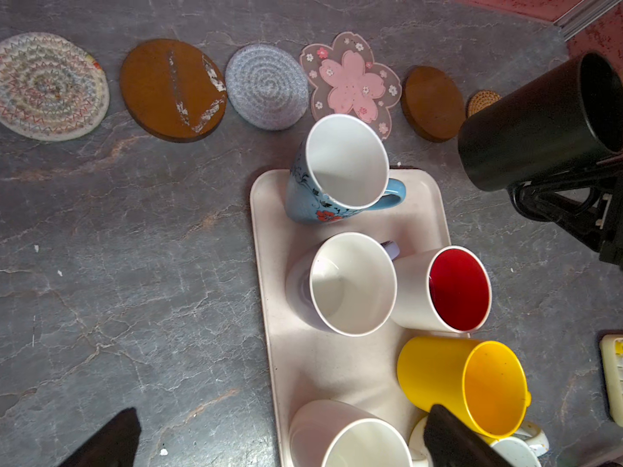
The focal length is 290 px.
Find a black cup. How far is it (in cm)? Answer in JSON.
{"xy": [543, 121], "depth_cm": 24.0}
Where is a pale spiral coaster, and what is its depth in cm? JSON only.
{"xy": [44, 85], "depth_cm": 28.5}
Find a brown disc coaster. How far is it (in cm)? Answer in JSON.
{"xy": [431, 102], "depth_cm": 42.7}
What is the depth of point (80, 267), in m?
0.274
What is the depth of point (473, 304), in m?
0.317
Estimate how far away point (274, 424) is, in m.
0.303
